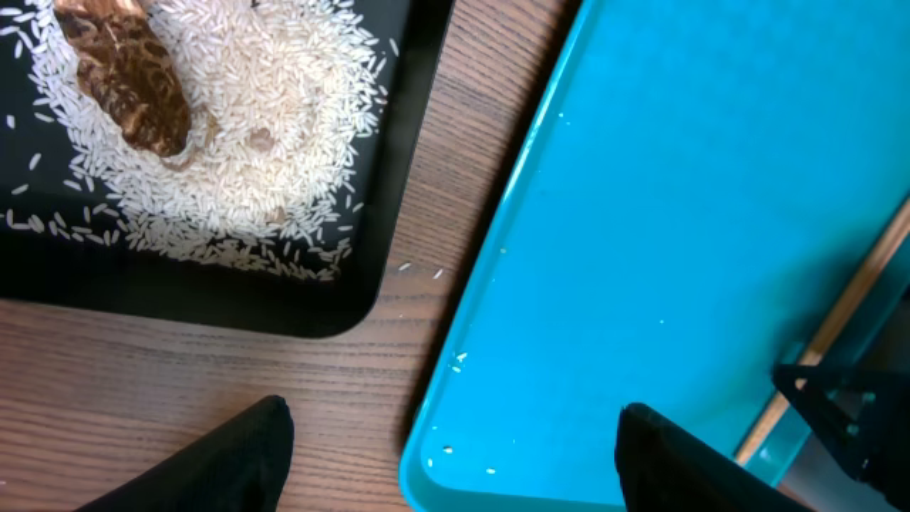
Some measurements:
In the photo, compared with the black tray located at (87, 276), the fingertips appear lower.
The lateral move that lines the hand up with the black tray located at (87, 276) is 15.0 cm left.
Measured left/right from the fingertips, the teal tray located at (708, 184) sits 14.5 cm right.
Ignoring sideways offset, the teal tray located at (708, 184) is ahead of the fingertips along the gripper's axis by 18.4 cm.
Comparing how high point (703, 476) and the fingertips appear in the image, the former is lower.
